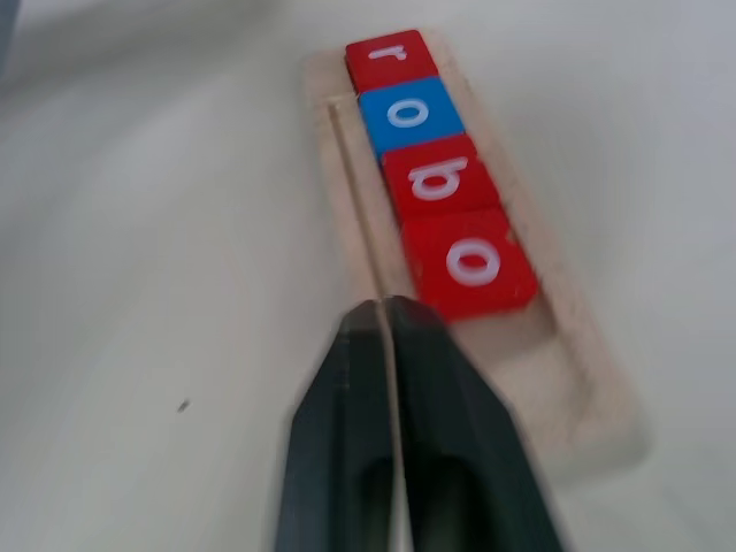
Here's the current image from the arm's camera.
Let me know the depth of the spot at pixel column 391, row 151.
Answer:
0.150 meters.
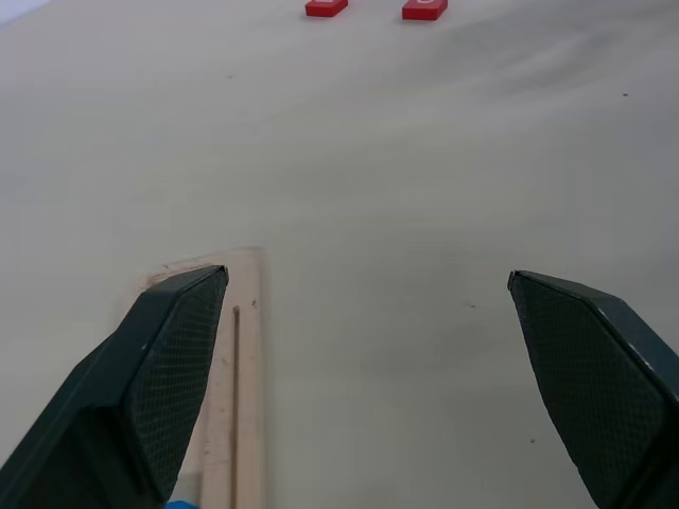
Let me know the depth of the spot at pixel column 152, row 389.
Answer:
0.062 meters.
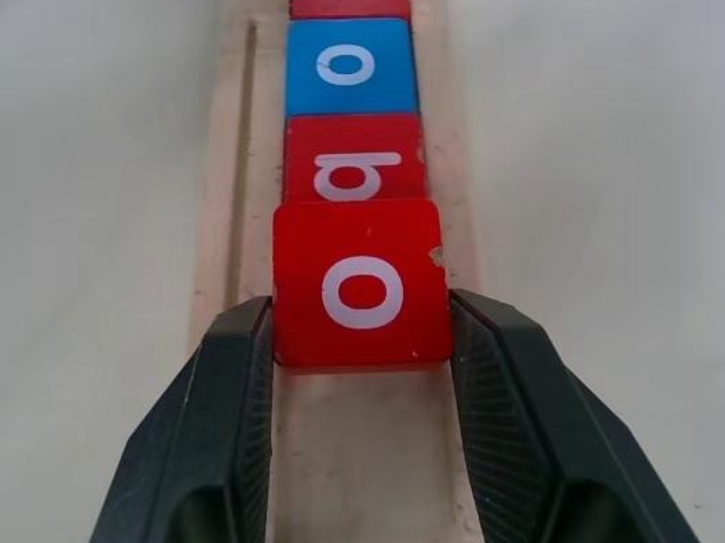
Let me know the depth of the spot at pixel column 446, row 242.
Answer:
0.123 meters.
